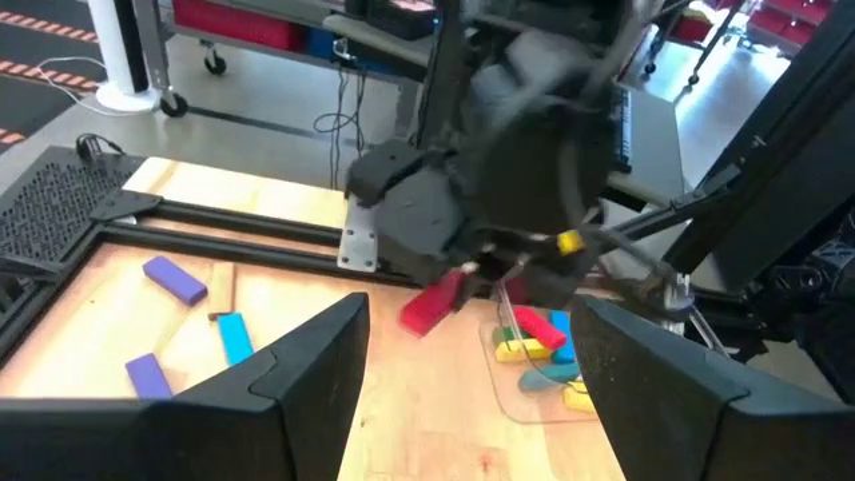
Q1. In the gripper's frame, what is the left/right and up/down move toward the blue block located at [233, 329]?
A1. left by 22.5 cm and down by 18.9 cm

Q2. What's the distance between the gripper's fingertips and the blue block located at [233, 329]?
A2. around 42.6 cm

